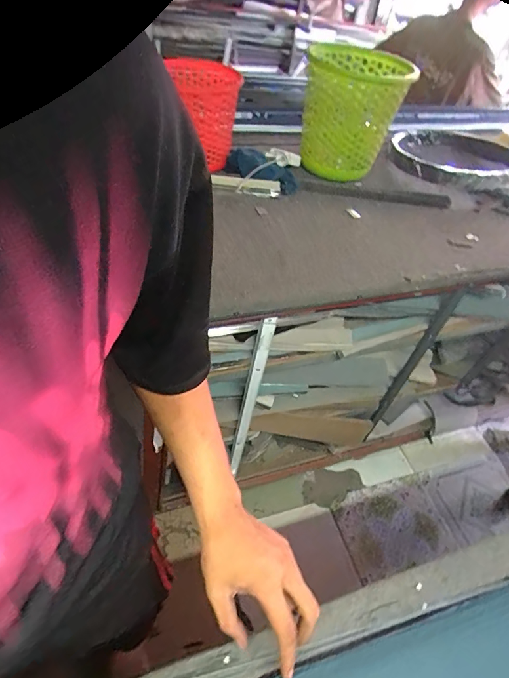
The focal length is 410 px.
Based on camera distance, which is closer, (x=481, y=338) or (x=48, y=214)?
(x=48, y=214)

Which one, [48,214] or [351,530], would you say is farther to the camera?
[351,530]

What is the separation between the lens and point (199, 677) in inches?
16.85

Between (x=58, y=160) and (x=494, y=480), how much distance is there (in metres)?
1.976

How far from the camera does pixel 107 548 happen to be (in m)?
0.407

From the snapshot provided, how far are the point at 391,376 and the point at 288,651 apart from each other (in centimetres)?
88.5

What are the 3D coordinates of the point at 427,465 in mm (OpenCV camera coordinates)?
(701, 512, 1652)

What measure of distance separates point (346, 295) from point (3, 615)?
61.8cm

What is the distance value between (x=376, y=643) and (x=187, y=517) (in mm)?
1041

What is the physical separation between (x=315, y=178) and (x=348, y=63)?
0.244 metres

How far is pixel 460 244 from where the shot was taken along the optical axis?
0.844 m

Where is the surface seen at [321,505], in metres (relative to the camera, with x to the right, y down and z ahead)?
(0.252, 0.633, 1.544)

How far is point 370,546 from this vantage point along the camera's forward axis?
1.443m

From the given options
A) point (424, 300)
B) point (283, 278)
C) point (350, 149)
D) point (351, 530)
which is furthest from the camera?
point (351, 530)

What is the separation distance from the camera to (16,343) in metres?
0.206

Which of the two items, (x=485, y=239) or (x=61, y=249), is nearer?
(x=61, y=249)

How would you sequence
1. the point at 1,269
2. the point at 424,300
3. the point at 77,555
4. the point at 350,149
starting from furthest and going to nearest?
the point at 424,300, the point at 350,149, the point at 77,555, the point at 1,269

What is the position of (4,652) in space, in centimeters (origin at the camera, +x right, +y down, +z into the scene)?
(-20.1, 25.3, 32.8)

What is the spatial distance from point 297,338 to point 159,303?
51.0 centimetres

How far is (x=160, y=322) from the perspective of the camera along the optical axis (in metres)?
0.411

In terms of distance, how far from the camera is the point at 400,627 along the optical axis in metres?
0.476

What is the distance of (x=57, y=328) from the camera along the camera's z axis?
0.220 meters

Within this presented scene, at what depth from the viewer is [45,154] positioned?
186mm
